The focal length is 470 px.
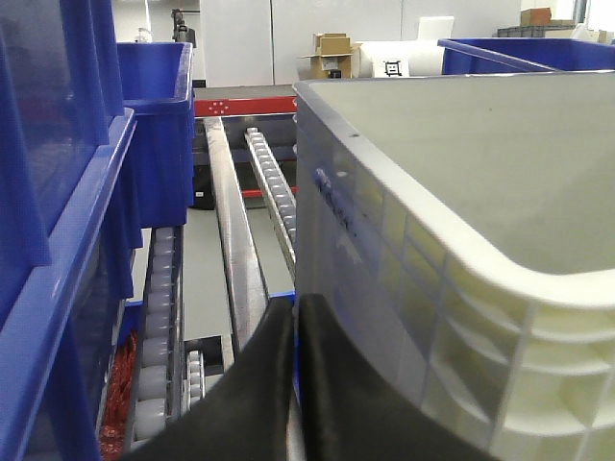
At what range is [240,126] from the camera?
1.024 metres

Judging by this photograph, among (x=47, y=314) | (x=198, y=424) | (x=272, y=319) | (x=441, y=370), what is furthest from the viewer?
(x=47, y=314)

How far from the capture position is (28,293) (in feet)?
0.681

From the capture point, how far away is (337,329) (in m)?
0.095

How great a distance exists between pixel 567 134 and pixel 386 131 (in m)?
0.169

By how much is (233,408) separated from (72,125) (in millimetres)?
308

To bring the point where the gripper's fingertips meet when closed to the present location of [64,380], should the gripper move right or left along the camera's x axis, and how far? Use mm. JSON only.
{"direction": "left", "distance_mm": 123}

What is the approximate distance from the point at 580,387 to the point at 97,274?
336mm

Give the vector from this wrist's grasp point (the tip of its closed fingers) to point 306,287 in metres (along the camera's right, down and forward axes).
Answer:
(0.007, 0.032, 0.258)

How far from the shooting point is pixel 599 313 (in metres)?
0.120

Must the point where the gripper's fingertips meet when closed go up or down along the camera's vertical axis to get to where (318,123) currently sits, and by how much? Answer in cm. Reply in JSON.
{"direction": "up", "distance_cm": 8.4}

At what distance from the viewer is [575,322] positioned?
120 millimetres

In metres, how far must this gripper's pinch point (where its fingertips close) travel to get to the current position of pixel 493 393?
0.062

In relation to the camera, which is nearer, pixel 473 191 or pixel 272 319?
pixel 272 319

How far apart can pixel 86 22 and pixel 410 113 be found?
0.847ft

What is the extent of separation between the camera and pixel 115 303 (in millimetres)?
440

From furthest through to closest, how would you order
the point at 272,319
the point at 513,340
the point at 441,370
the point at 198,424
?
the point at 441,370, the point at 513,340, the point at 272,319, the point at 198,424

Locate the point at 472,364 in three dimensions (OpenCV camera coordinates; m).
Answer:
(0.054, 0.047, 0.144)

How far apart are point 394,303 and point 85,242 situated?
17.3 cm

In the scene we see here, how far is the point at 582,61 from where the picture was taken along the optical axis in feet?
3.192

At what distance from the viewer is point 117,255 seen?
43.8 cm

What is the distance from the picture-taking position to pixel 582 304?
117mm

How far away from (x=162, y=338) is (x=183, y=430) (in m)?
0.410

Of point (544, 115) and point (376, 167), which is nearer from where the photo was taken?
point (376, 167)

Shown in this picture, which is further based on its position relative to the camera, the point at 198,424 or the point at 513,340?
the point at 513,340

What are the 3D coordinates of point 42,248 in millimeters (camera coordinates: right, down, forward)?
(-119, 17, 223)

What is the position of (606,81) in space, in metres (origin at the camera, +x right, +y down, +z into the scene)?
(0.264, -0.111, 0.402)
